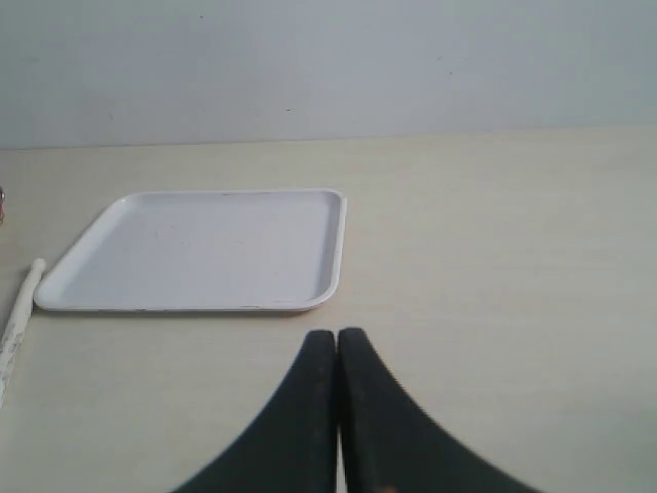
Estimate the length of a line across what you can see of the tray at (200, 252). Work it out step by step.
Actual span ~ 25.9 cm
Edge pixels: (70, 250), (341, 250)
Span in pixels = 341 - 70 = 271 px
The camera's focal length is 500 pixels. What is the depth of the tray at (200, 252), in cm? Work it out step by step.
Distance from the camera = focal length * actual span / span in pixels = 500 * 25.9 / 271 = 47.8 cm
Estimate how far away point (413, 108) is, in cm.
65.3
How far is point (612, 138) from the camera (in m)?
0.63
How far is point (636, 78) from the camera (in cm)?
60.8
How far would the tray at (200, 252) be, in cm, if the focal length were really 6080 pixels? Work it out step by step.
Distance from the camera = focal length * actual span / span in pixels = 6080 * 25.9 / 271 = 581.1 cm
